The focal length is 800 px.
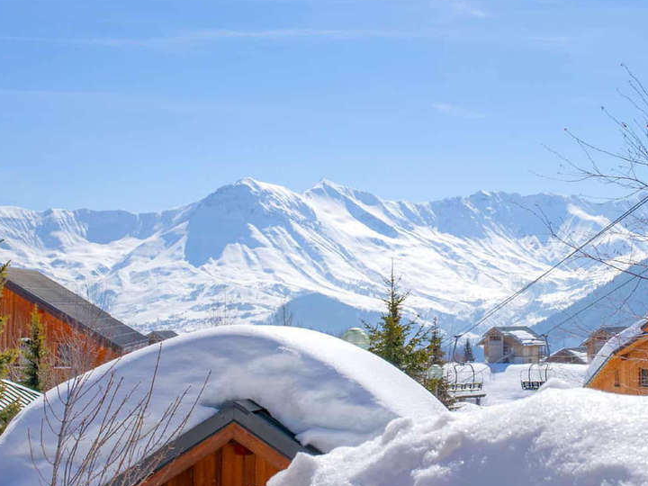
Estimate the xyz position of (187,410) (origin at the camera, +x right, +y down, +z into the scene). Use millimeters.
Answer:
(-1255, 1549, 7498)

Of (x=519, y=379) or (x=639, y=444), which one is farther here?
(x=519, y=379)

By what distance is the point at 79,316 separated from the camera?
3311 centimetres

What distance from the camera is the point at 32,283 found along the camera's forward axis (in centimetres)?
3517

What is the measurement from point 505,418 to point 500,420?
0.8 inches

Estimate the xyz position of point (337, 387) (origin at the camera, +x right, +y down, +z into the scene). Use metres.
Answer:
(0.13, 1.37, 7.64)

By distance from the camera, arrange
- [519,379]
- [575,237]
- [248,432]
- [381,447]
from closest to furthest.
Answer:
[381,447], [248,432], [575,237], [519,379]

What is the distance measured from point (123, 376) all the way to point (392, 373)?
2754 millimetres

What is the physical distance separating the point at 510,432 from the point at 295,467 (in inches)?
39.9

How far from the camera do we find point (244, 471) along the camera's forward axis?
25.3 ft

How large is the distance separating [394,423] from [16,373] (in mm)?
22751

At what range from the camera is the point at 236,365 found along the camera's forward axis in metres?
7.91

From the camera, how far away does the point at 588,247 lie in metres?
9.46

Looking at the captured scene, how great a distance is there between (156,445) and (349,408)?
5.78 ft

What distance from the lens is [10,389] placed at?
53.3 feet

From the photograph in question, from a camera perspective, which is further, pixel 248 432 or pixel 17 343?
pixel 17 343

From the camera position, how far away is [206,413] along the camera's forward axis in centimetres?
749

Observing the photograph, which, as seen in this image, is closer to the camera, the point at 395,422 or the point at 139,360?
the point at 395,422

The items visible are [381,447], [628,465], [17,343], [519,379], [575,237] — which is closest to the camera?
[628,465]

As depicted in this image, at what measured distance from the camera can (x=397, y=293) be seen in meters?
24.1

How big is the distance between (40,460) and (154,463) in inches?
82.4

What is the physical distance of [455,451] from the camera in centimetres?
318

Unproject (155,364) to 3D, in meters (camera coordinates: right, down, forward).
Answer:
(-1.71, 1.23, 8.23)
